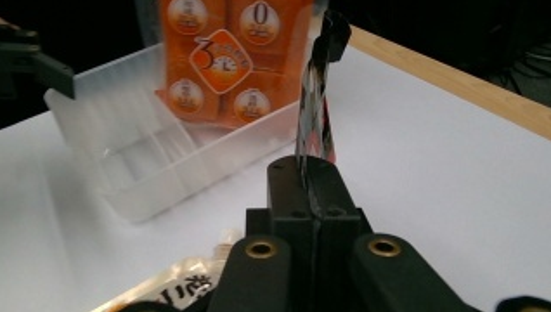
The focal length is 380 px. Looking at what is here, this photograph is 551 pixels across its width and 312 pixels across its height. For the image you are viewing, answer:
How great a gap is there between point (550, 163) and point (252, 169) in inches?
10.38

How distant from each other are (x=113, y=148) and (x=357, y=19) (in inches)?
54.11

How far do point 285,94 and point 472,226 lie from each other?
19.9 centimetres

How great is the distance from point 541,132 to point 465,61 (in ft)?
4.46

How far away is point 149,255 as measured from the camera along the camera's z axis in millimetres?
306

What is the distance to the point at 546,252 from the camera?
269mm

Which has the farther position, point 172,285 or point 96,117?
point 96,117

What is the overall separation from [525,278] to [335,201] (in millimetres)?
244

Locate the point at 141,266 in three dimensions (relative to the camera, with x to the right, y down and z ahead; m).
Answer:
(-0.108, 0.089, 0.299)

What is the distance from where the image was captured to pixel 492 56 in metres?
1.52

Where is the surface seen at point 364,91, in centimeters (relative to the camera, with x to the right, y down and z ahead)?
(10.4, -7.6, 44.6)

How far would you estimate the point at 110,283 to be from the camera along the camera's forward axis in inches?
11.45

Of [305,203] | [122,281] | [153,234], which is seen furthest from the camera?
[153,234]

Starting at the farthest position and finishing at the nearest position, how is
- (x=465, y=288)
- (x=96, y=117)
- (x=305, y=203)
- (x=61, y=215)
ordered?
(x=96, y=117) > (x=61, y=215) > (x=465, y=288) > (x=305, y=203)

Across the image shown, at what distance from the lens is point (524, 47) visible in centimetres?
160.2

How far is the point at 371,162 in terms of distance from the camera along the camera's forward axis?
1.172 feet

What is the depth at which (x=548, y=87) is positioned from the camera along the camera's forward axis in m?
1.52

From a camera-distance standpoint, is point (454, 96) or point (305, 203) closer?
point (305, 203)

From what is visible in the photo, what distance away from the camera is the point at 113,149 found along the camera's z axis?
0.41 metres

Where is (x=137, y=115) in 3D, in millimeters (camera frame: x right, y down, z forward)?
(-152, -45, 412)

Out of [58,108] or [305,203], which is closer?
[305,203]

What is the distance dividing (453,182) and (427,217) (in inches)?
1.88

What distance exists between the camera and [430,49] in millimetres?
1625
